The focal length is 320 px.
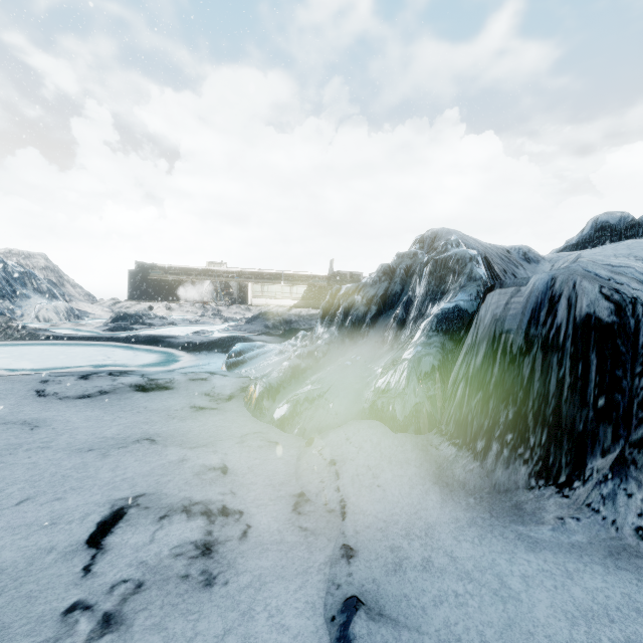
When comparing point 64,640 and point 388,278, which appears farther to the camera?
point 388,278

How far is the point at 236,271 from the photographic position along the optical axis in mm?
41812

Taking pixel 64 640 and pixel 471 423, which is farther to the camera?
pixel 471 423

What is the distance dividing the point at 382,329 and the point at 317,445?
10.8 ft

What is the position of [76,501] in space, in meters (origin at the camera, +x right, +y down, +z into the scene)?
(-3.14, 2.32, 4.13)

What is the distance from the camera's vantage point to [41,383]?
8.70m

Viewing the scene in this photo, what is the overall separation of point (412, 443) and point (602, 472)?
90.9 inches

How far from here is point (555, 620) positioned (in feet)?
7.55

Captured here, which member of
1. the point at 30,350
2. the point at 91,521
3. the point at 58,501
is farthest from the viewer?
the point at 30,350

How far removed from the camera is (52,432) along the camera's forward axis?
6.14m

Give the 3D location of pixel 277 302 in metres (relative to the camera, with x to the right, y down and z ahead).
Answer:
(-5.47, -2.33, 40.25)

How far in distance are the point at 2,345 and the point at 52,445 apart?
1400cm

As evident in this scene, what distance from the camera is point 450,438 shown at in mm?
4684

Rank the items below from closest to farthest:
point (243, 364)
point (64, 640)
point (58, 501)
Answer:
point (64, 640) → point (58, 501) → point (243, 364)

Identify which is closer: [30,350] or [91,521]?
[91,521]

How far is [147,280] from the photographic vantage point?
3809 cm

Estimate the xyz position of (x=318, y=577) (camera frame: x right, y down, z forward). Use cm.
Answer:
(-2, 252, 317)

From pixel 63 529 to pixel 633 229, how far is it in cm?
2165

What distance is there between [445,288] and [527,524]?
13.7 feet

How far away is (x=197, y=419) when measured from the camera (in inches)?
281

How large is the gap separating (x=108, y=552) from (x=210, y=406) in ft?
15.1

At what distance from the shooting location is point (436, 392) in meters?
5.18

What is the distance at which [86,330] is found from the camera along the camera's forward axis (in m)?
20.5
